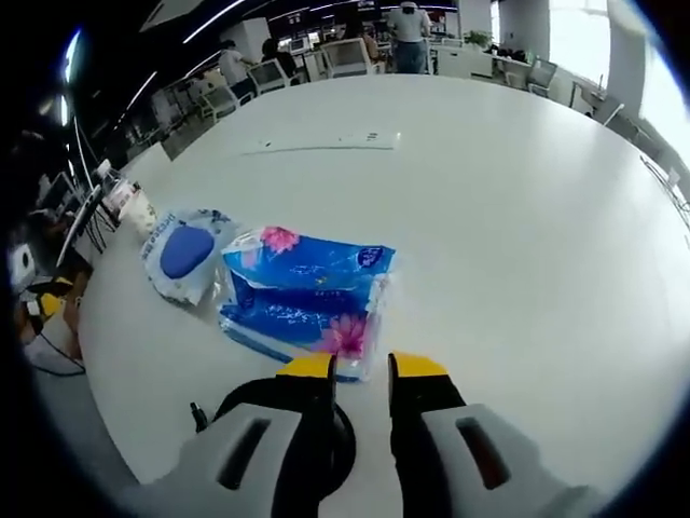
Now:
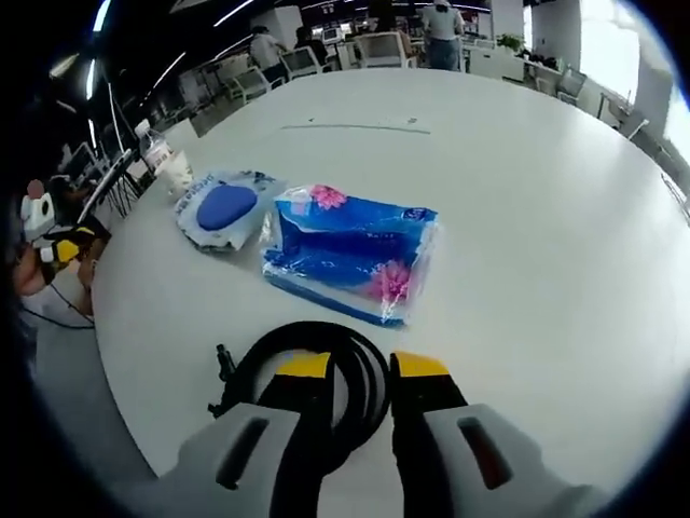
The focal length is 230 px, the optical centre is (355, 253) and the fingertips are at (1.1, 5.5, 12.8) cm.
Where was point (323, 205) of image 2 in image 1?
[276, 249]
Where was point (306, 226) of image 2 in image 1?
[256, 280]
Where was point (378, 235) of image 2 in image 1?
[325, 294]
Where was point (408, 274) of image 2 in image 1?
[362, 327]
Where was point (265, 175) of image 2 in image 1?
[221, 214]
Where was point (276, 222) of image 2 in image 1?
[227, 276]
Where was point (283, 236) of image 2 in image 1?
[235, 290]
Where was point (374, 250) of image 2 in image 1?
[325, 306]
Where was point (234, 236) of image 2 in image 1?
[192, 290]
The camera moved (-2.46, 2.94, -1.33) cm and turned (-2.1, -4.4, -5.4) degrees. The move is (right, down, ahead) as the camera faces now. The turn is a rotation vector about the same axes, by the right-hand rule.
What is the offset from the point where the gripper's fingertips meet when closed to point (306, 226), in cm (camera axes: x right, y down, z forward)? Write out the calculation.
In image 1: (256, 280)
Lens distortion: small
Without the rotation = (256, 280) rotated by (2.1, 4.4, 5.4) degrees = (275, 263)
Shift in y = 263 − 226 = 37 px
Pixels from centre = 263 − 253 = 10 px
Depth = (focal length × move down − pixels from centre × move ahead) ÷ shift = (230 × 2.94 − 10 × (-1.33)) ÷ 37 = (676.2 − (-13.3)) ÷ 37 = 689.5 ÷ 37 = 18.6 cm
Right of the camera = (x − centre x) × depth ÷ focal length = (306 − 355) × 18.6 ÷ 230 = -4.0 cm
Down from the camera = (y − centre y) × depth ÷ focal length = (226 − 253) × 18.6 ÷ 230 = -2.2 cm
From the fingertips = (right, down, depth) − fingertips = (-4.0, -2.2, 18.6) − (1.1, 5.5, 12.8) = (-5.1, -7.7, 5.8) cm
Would the fingertips close on that exact spot? no
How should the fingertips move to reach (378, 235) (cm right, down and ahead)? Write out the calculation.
In image 1: (325, 294)
Lens distortion: small
Without the rotation = (325, 294) rotated by (2.1, 4.4, 5.4) degrees = (340, 283)
Shift in y = 283 − 235 = 48 px
Pixels from centre = 283 − 253 = 30 px
Depth = (focal length × move down − pixels from centre × move ahead) ÷ shift = (230 × 2.94 − 30 × (-1.33)) ÷ 48 = (676.2 − (-39.9)) ÷ 48 = 716.1 ÷ 48 = 14.9 cm
Right of the camera = (x − centre x) × depth ÷ focal length = (378 − 355) × 14.9 ÷ 230 = 1.5 cm
Down from the camera = (y − centre y) × depth ÷ focal length = (235 − 253) × 14.9 ÷ 230 = -1.2 cm
From the fingertips = (right, down, depth) − fingertips = (1.5, -1.2, 14.9) − (1.1, 5.5, 12.8) = (0.4, -6.7, 2.1) cm
Would the fingertips close on that exact spot? no
